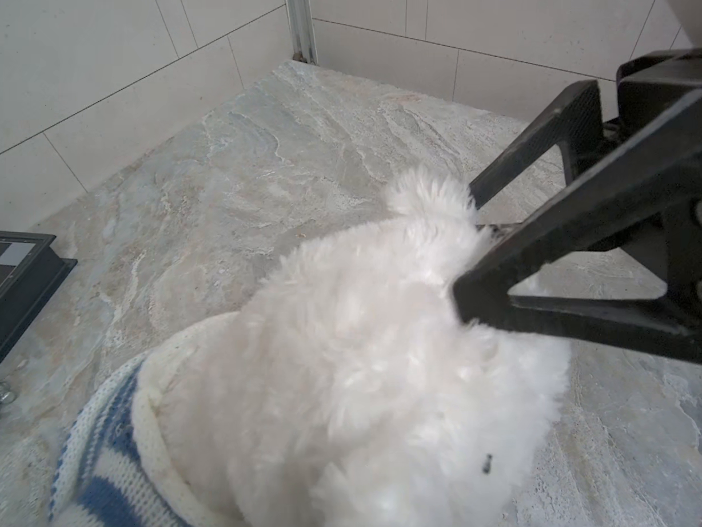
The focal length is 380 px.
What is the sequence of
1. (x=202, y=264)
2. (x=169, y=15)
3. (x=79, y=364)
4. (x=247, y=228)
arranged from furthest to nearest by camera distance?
(x=169, y=15) > (x=247, y=228) > (x=202, y=264) > (x=79, y=364)

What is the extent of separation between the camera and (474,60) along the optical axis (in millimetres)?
615

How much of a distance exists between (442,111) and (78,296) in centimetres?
52.4

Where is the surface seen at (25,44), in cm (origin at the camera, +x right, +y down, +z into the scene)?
(-36.7, -23.1, 46.6)

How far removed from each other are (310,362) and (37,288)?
44.4cm

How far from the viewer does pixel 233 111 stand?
640 millimetres

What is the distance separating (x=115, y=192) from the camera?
53.0 cm

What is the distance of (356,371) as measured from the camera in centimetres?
9.3

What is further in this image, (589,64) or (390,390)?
(589,64)

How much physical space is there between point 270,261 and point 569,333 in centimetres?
35.4

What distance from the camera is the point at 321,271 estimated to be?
12.0cm

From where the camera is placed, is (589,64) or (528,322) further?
(589,64)

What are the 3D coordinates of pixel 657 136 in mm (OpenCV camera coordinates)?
(70, -27, 85)

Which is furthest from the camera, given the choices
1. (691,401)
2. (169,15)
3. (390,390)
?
(169,15)

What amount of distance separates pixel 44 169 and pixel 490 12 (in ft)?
2.093

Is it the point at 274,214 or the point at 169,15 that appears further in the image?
the point at 169,15

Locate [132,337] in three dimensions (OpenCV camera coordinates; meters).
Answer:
(-0.210, 0.068, 0.379)

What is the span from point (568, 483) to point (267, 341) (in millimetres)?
269

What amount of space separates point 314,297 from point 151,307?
0.350 meters

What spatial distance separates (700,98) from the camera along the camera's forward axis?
0.082 meters

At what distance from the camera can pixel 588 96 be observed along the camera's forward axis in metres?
0.145

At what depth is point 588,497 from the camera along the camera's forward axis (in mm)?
257

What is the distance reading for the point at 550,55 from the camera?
54.8cm
